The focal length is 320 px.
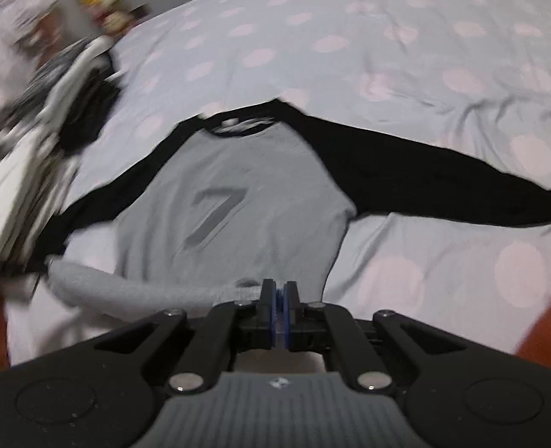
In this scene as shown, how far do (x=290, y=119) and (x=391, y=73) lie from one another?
21.0 cm

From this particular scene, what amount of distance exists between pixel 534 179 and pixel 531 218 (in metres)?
0.066

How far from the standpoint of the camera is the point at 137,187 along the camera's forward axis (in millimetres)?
534

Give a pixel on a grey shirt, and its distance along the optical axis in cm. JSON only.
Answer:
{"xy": [244, 198], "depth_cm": 45.1}

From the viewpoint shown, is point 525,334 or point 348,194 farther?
point 348,194

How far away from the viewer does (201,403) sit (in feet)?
0.164

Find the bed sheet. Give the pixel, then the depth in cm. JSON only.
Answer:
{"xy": [415, 53], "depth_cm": 51.0}

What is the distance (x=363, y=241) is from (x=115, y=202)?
1.426ft

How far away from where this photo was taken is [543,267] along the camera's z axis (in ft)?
0.894

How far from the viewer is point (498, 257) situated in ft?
0.988

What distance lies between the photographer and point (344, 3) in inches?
27.41

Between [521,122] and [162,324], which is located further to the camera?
[521,122]

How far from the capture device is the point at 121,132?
2.274ft

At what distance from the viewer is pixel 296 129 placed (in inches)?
19.11

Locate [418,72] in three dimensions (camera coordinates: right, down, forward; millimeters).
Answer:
(256, -268, 480)

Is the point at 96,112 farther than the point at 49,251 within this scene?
Yes

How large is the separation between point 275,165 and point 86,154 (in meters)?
0.545

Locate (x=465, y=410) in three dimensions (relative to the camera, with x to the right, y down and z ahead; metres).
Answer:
(0.034, 0.035, 0.043)

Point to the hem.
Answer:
[137,288]

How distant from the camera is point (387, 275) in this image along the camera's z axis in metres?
0.341
